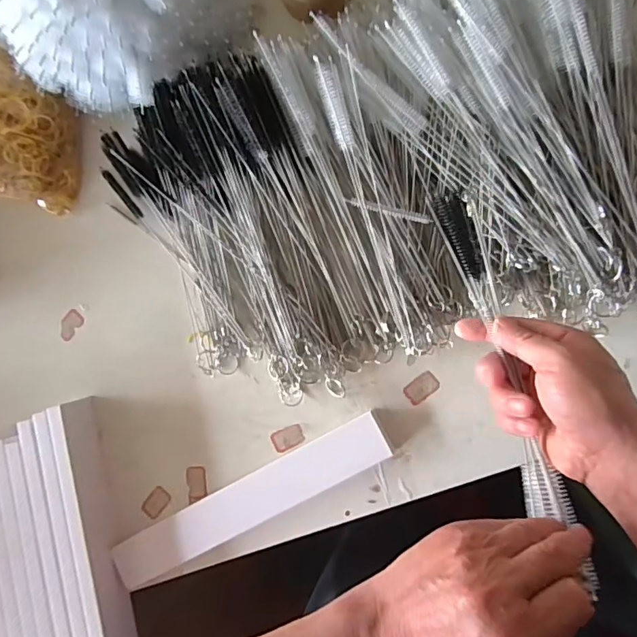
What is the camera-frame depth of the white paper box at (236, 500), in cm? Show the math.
Edges: (118, 573), (383, 433)
Physical span across the line of sight ≈ 32.7 cm
Apparent span = √((383 − 118)² + (573 − 433)²) = 300 px
Focal length ≈ 490 px
Depth = focal length × physical span / apparent span = 490 × 32.7 / 300 = 53.4 cm
